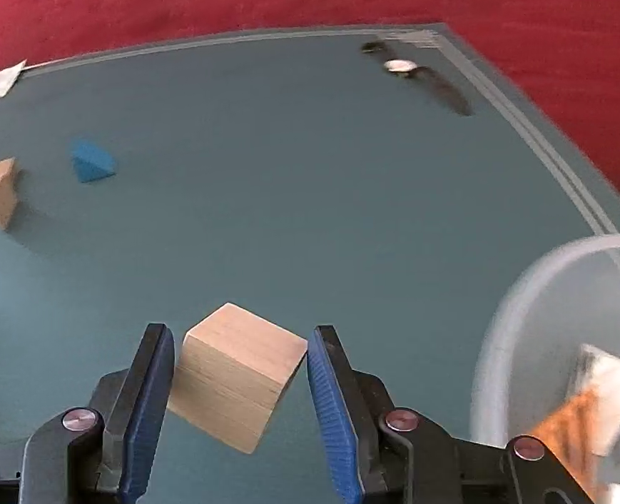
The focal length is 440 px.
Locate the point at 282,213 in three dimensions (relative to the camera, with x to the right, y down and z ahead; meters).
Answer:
(-0.017, -0.025, 0.278)

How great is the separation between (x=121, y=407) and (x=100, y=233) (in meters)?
0.219

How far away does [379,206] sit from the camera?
0.281 m

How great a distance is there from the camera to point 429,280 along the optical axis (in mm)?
237

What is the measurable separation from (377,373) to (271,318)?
0.060 meters

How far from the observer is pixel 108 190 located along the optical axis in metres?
0.299

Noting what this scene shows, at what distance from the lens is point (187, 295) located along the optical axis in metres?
0.231

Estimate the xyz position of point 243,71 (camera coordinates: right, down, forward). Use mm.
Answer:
(-68, -196, 445)

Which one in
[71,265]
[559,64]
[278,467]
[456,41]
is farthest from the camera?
[559,64]

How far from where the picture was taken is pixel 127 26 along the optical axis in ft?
1.747

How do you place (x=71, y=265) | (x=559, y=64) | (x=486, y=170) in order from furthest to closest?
1. (x=559, y=64)
2. (x=486, y=170)
3. (x=71, y=265)

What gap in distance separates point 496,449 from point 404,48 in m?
0.502

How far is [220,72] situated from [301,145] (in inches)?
7.22

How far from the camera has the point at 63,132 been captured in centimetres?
36.9

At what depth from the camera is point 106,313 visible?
8.64 inches

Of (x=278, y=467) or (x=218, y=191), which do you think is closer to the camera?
(x=278, y=467)

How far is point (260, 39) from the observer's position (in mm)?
520

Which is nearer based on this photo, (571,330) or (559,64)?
(571,330)

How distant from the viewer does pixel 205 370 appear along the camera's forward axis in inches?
4.36

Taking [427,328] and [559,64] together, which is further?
[559,64]

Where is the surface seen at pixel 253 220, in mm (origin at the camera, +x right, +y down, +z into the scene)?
(-35, -20, 273)

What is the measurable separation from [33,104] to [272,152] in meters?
0.328

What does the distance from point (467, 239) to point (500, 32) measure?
1.608 feet
